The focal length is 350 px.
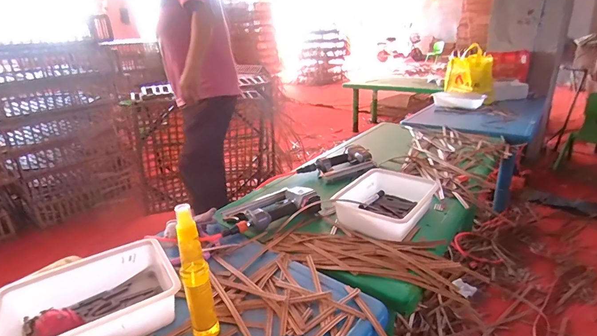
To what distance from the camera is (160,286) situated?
2.233ft

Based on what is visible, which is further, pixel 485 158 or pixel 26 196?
pixel 26 196

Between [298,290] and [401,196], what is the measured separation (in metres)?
0.496

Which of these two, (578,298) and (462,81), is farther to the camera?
(462,81)

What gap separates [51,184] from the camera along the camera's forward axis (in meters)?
1.811

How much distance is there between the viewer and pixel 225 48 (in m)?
1.344

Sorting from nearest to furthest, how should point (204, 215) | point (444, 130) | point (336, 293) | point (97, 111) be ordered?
point (336, 293)
point (204, 215)
point (444, 130)
point (97, 111)

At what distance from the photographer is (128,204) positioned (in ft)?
6.057

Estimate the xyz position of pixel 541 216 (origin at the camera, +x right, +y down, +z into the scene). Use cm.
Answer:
(132.5, 26.6, 190.0)

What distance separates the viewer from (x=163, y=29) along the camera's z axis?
1.301m

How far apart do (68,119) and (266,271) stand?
161.9cm

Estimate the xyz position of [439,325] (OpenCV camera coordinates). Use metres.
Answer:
(0.468, 0.524, 1.161)

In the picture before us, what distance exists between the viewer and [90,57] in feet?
6.165

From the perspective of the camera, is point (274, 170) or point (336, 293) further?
point (274, 170)

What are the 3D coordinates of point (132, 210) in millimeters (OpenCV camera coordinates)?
(-876, 225, 1862)

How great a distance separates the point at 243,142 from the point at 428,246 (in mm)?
1257

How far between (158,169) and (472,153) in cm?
139.9

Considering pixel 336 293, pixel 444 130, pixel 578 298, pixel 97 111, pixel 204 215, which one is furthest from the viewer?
pixel 97 111

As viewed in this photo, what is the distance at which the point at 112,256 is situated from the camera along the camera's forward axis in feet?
2.227

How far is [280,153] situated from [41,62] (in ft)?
4.032

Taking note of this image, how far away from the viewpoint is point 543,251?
1616 mm

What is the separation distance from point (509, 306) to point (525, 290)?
0.428ft

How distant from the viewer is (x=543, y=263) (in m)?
1.506
